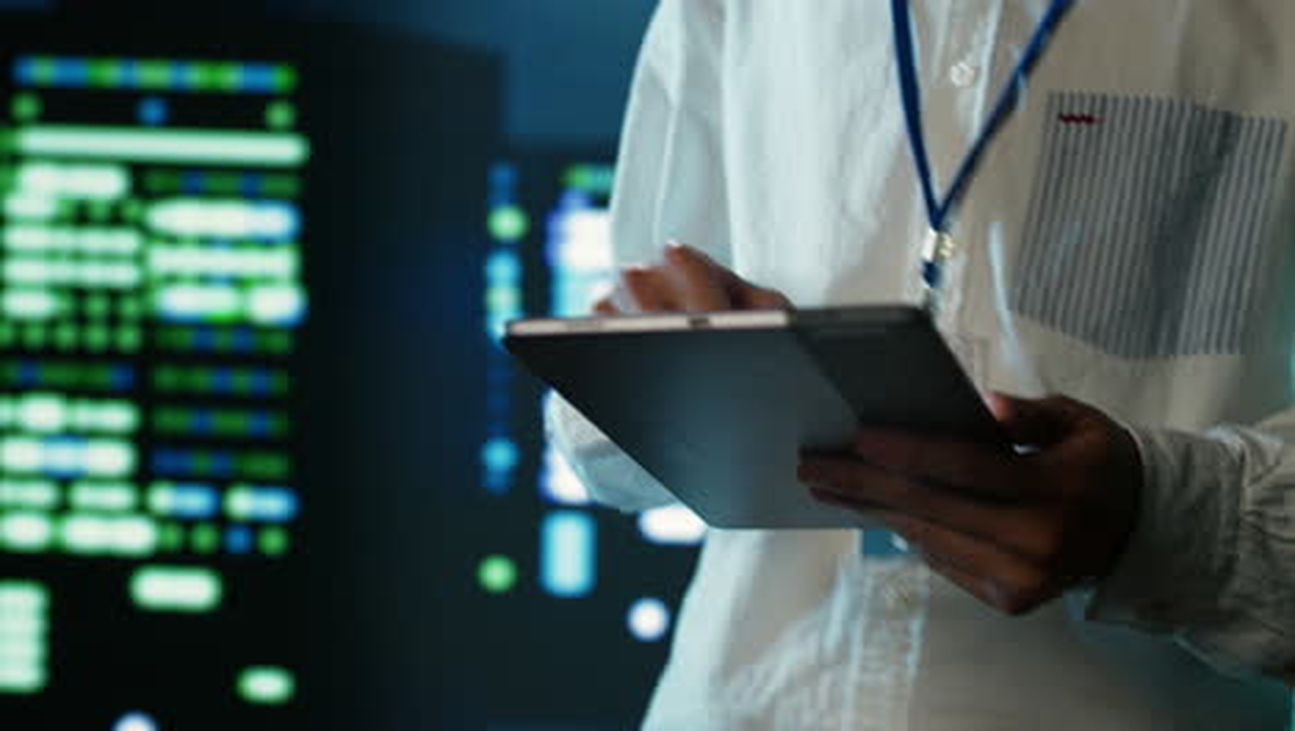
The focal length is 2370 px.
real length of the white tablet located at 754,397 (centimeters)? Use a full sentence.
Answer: Lengthwise, the white tablet located at 754,397 comes in at around 21.3cm.
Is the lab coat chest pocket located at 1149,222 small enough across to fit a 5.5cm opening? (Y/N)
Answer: N
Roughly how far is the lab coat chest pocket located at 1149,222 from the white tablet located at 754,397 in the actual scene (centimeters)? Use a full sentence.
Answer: The estimated distance from the white tablet located at 754,397 to the lab coat chest pocket located at 1149,222 is 30.9cm.
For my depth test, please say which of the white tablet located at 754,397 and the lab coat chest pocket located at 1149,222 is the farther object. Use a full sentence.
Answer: Between the white tablet located at 754,397 and the lab coat chest pocket located at 1149,222, the one lying at greater depth is the lab coat chest pocket.
